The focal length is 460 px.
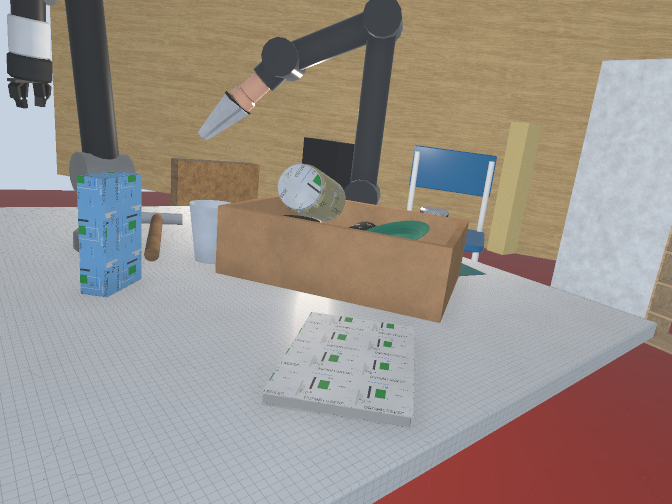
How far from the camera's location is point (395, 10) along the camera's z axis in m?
0.98

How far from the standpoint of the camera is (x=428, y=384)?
1.704 ft

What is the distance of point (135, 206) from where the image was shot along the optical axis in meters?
0.72

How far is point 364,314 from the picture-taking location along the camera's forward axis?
0.71 metres

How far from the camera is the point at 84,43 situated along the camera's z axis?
0.81m

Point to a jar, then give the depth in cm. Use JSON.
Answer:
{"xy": [311, 192], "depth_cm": 80.7}

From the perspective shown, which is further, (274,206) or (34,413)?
(274,206)

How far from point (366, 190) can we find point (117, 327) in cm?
64.1

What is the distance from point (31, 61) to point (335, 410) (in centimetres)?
96.6

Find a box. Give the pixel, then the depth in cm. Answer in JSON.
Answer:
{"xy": [109, 231], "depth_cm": 66.1}

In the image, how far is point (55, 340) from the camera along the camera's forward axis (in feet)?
1.79

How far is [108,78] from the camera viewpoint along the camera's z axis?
83.9 centimetres

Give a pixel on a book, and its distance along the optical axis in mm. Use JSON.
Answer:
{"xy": [347, 371], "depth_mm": 506}

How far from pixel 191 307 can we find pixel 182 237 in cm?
40.3

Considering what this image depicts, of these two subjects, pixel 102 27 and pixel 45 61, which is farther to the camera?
pixel 45 61

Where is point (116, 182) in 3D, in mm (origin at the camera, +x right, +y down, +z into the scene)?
(-301, -96, 661)

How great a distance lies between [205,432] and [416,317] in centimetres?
38.8

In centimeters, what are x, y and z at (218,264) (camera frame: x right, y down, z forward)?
(-20.3, 2.2, 82.1)

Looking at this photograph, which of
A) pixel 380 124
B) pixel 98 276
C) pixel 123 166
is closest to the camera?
pixel 98 276

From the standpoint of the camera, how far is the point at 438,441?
1.387 ft

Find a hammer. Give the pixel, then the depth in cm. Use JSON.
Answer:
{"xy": [156, 231], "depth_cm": 96.4}
